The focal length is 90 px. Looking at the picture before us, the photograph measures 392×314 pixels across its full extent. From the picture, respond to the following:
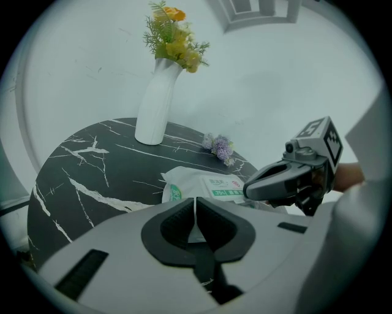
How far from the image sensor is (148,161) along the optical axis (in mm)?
205

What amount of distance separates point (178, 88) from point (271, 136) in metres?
0.658

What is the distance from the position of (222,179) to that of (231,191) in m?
0.026

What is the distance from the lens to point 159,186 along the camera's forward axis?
0.164 m

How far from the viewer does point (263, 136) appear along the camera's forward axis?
49.6 centimetres

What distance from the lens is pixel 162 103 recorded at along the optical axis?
21.9 cm

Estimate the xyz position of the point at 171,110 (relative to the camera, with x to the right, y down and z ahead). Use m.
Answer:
(-0.162, -0.297, 0.576)

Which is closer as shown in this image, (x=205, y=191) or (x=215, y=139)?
(x=205, y=191)

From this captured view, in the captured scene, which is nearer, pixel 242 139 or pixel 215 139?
pixel 215 139

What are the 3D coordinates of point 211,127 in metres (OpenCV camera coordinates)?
(0.122, -0.202, 0.669)

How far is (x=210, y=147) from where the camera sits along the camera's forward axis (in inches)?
15.94

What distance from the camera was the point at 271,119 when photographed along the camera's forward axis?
44.8 cm

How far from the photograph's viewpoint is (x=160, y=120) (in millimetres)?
243

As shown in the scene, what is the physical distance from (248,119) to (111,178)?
684 mm

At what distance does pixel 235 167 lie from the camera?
1.245 feet

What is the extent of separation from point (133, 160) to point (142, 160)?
1.8 centimetres
